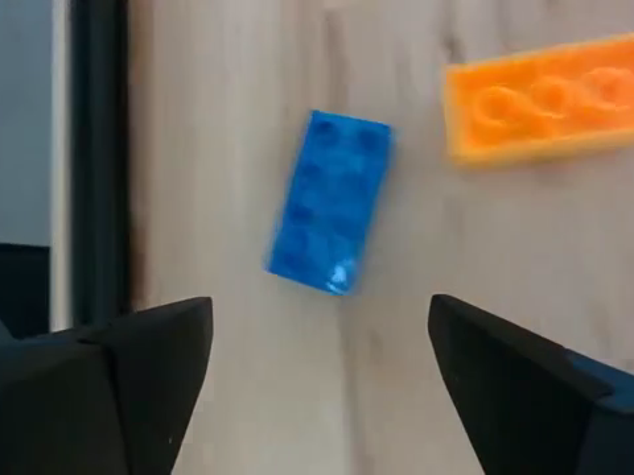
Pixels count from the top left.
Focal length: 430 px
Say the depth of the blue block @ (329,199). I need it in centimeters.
14.7 cm.
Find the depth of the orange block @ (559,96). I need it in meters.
0.132 m.
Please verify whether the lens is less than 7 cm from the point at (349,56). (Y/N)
N.
